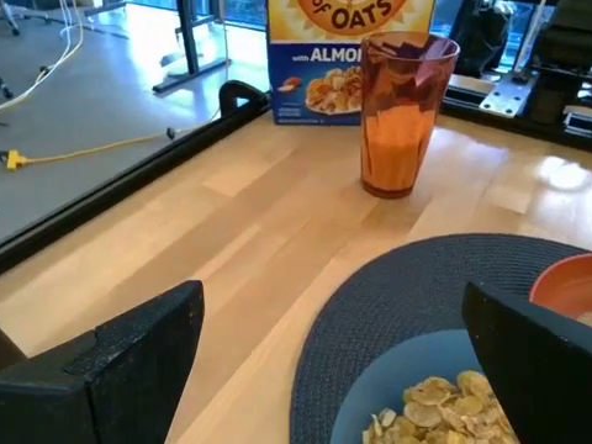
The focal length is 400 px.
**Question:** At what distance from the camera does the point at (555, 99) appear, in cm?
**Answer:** About 52.0 cm

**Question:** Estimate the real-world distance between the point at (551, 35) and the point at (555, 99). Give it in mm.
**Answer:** About 81 mm

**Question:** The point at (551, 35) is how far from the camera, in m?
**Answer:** About 0.484 m

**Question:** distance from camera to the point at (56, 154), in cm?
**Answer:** About 218.4 cm

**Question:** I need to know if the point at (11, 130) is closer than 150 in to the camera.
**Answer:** Yes

